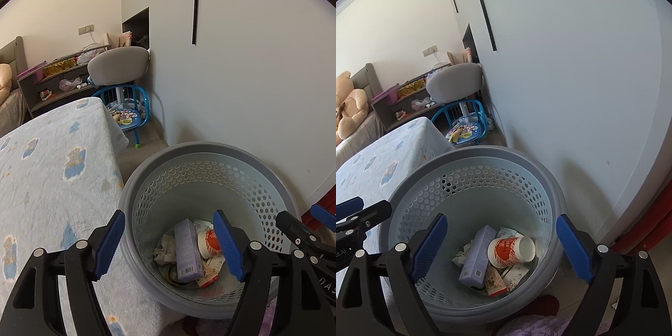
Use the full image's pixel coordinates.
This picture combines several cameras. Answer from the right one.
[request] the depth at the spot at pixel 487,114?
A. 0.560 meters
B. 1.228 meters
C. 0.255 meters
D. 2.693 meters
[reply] B
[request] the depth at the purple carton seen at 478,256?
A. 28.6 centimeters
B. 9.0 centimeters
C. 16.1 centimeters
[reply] A
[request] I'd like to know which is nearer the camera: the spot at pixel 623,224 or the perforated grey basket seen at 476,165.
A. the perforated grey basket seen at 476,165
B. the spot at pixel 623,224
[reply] B
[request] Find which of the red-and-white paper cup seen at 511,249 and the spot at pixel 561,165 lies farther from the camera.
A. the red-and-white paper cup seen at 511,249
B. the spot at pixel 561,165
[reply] B
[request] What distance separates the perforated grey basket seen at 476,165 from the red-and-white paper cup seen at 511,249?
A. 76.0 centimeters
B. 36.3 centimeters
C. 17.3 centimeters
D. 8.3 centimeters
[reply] C
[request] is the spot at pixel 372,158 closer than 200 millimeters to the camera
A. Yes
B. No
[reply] B
